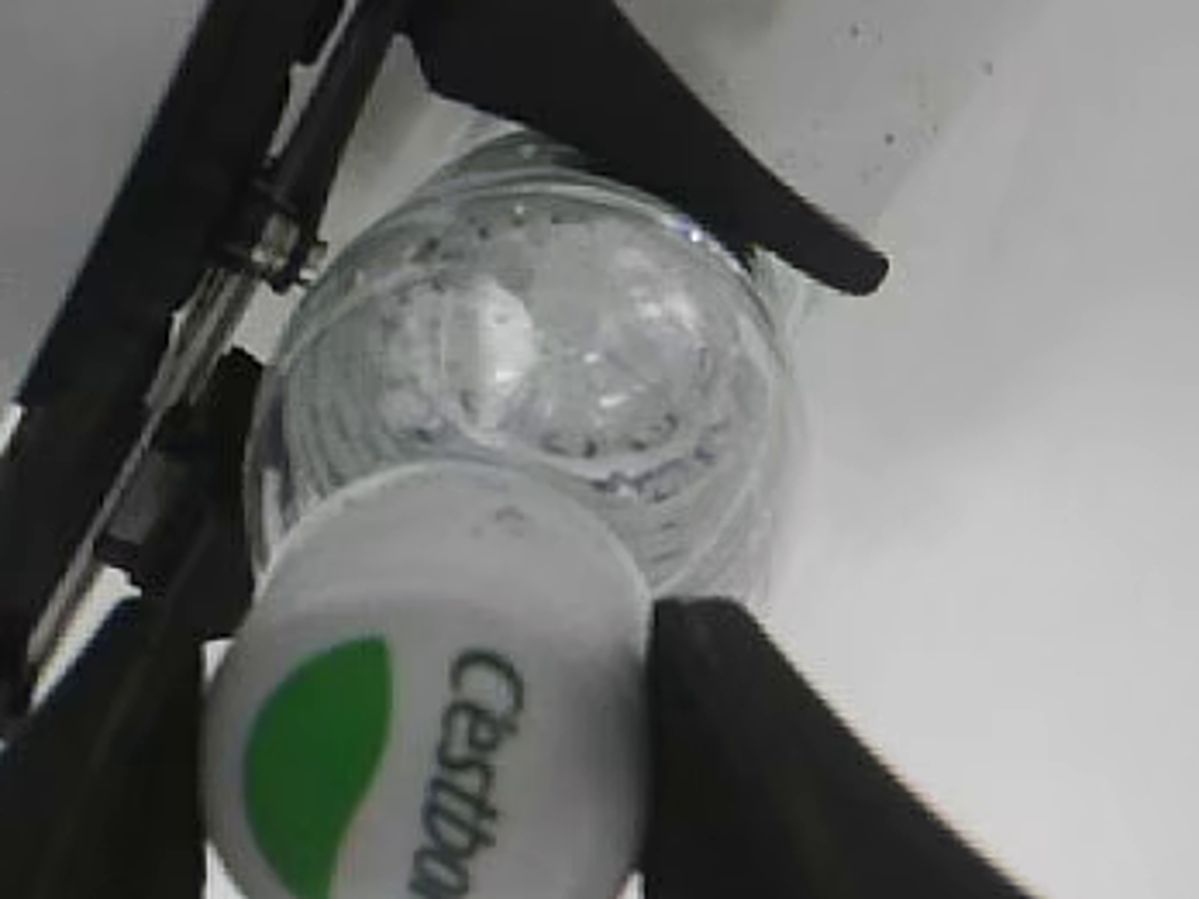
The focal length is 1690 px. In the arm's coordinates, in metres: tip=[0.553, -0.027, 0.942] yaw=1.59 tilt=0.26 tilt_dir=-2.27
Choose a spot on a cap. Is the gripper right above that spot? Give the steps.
Cap: pixel (425, 776)
Spot straight below the gripper: (433, 725)
Gap right in the image ~ 0.001 m
Gap up in the image ~ 0.002 m
Image right, in the arm's axes = (cos(yaw), sin(yaw)) = (cos(1.59), sin(1.59)) = (-0.019, 1.000)
Image up, in the arm's axes = (-sin(yaw), cos(yaw)) = (-1.000, -0.019)
Move = gap right * image right + gap up * image up = 0.001 * (-0.019, 1.000) + 0.002 * (-1.000, -0.019) = (-0.002, 0.001) m
Target = tip + move = (0.553, -0.027) + (-0.002, 0.001) = (0.551, -0.026) m
Distance to move = sqrt((-0.002)**2 + 0.001**2) = 0.002 m
Lined up (within 0.02 m)? 0.002 < 0.02, so yes
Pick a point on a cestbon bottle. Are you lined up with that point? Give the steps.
Cestbon bottle: pixel (528, 384)
Spot straight below the gripper: (433, 725)
Gap right in the image ~ -0.001 m
Gap up in the image ~ 0.010 m
Image right, in the arm's axes = (cos(yaw), sin(yaw)) = (cos(1.59), sin(1.59)) = (-0.019, 1.000)
Image up, in the arm's axes = (-sin(yaw), cos(yaw)) = (-1.000, -0.019)
Move = gap right * image right + gap up * image up = -0.001 * (-0.019, 1.000) + 0.010 * (-1.000, -0.019) = (-0.010, -0.001) m
Target = tip + move = (0.553, -0.027) + (-0.010, -0.001) = (0.543, -0.028) m
Distance to move = sqrt((-0.010)**2 + (-0.001)**2) = 0.010 m
Lined up (within 0.02 m)? 0.010 < 0.02, so yes
